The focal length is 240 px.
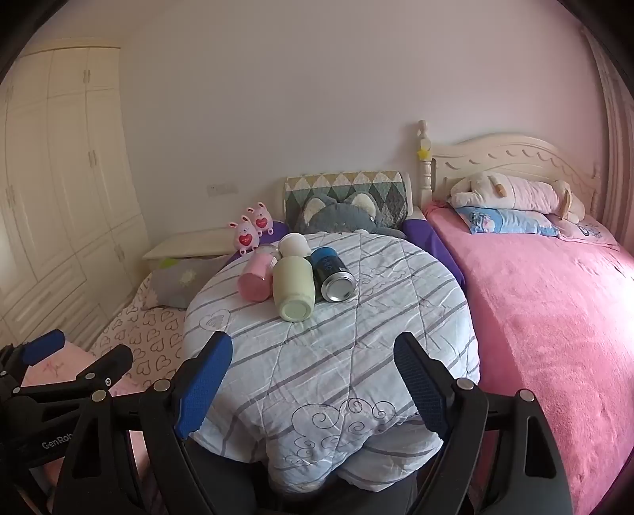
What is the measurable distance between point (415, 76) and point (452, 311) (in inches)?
53.67

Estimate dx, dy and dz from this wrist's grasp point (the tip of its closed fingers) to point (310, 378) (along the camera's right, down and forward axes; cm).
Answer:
(-0.3, 10.4, 17.3)

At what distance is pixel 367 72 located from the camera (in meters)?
1.023

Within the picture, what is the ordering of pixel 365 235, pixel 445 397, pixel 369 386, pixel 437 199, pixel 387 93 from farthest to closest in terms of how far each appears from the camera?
pixel 437 199
pixel 387 93
pixel 365 235
pixel 369 386
pixel 445 397

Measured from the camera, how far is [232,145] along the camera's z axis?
4.606 feet

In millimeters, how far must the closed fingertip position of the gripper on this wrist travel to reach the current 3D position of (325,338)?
245

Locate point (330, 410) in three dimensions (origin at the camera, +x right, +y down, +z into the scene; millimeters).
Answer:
(21, 167, 261)

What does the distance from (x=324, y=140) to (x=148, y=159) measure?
1.444 m

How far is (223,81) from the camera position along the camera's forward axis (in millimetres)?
1168

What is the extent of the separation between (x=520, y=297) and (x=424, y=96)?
1.176 m

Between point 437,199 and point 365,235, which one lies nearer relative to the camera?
point 365,235

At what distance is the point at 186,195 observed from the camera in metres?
1.644

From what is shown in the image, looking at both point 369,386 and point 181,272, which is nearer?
point 369,386

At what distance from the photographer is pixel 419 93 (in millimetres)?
1021

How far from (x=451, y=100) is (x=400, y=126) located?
0.385m

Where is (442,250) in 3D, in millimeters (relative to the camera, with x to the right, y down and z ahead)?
(496, -80, 842)

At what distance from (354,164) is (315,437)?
54.65 inches

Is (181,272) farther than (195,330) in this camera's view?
Yes

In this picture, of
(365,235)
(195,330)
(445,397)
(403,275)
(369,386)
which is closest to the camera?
(445,397)

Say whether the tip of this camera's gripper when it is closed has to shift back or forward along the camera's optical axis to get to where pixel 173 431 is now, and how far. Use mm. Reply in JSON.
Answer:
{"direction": "back", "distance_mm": 72}

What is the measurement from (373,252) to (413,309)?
23.1cm

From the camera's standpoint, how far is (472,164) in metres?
1.116

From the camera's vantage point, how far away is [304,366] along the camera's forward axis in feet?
1.052

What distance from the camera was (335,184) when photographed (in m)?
1.259

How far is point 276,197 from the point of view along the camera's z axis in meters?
1.344

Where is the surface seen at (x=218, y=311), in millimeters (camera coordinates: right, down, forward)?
(-183, 79, 447)

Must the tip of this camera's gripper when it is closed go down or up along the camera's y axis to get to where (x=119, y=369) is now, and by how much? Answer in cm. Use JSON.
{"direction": "down", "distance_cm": 2.6}
